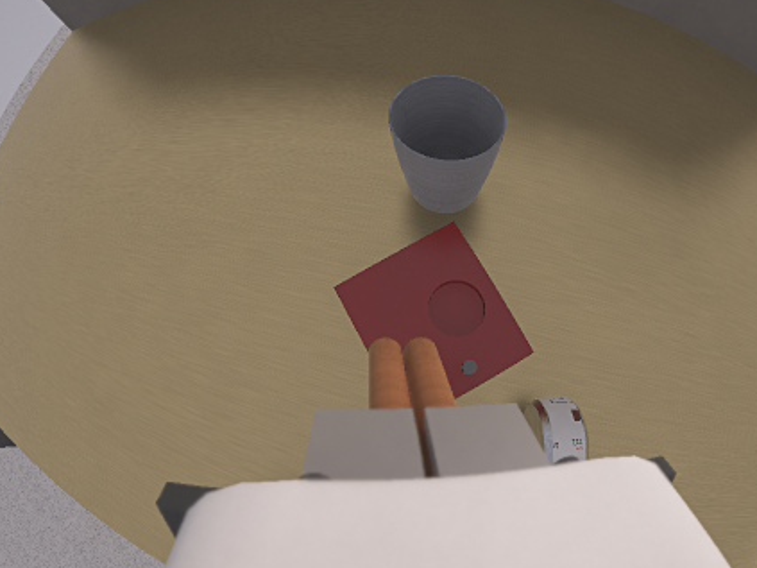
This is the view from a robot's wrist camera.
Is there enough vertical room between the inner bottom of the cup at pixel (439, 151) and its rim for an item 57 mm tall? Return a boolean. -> true
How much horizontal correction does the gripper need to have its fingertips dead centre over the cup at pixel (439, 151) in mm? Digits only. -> 190
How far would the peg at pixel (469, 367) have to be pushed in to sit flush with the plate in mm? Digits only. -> 15
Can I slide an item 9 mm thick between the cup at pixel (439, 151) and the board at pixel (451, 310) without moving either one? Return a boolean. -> true
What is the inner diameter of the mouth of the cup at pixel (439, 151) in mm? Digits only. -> 89
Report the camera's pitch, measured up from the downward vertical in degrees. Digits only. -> 17
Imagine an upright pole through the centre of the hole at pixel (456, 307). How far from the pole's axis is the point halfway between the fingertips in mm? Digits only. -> 64
